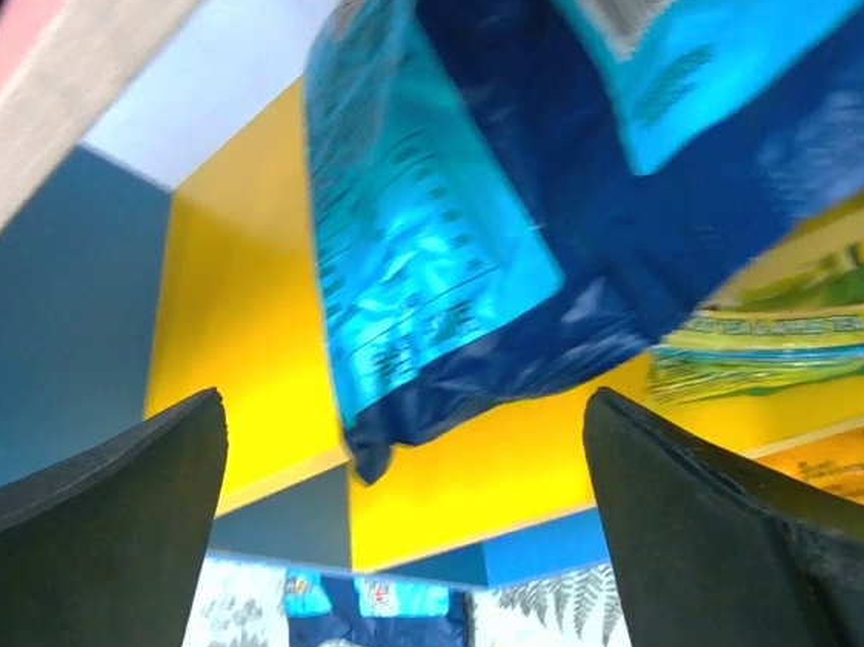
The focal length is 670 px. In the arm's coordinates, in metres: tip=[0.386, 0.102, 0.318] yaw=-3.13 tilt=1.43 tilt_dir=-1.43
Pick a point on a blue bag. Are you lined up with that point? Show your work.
Blue bag: pixel (403, 618)
Going straight down, the gripper lands at: (456, 421)
Offset right in the image ≈ -0.254 m
Offset up in the image ≈ -0.015 m
Image right, in the arm's axes = (cos(yaw), sin(yaw)) = (cos(-3.13), sin(-3.13)) = (-1.000, -0.012)
Image up, in the arm's axes = (-sin(yaw), cos(yaw)) = (0.012, -1.000)
Move = offset right · image right + offset up · image up = -0.254 · (-1.000, -0.012) + (-0.015) · (0.012, -1.000) = (0.254, 0.018) m
Goal = tip + move = (0.386, 0.102) + (0.254, 0.018) = (0.640, 0.120) m
Distance to move = √(0.254² + 0.018²) = 0.255 m
Lined up (within 0.02 m)? 0.255 ≥ 0.02, so no
